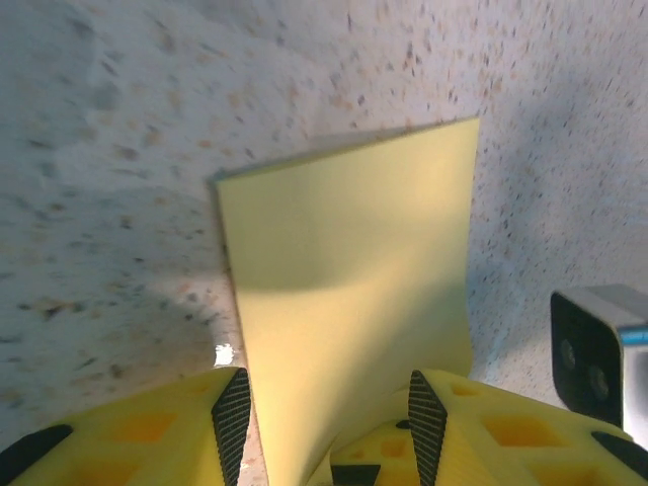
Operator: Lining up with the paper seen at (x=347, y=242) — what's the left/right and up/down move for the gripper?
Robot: right: 5 millimetres, up: 22 millimetres
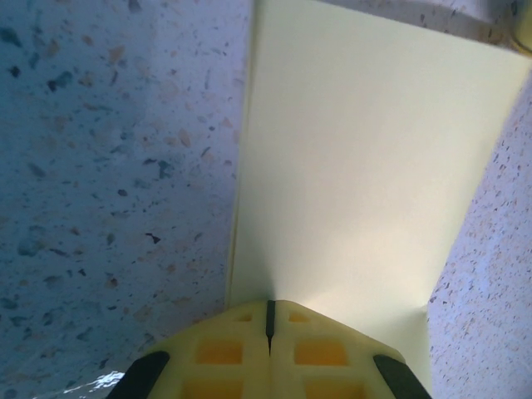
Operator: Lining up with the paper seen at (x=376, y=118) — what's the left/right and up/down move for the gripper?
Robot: right: 28 millimetres, up: 52 millimetres
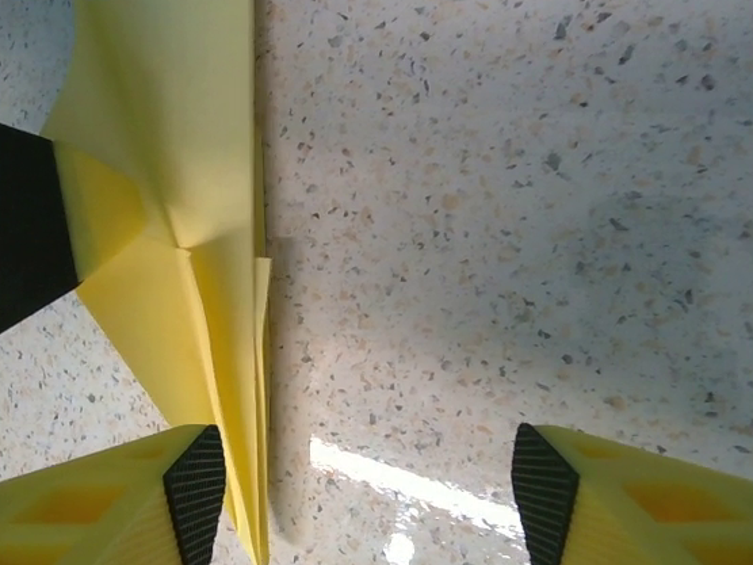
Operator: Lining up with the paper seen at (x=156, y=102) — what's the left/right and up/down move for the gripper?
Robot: left: 72 millimetres, up: 39 millimetres
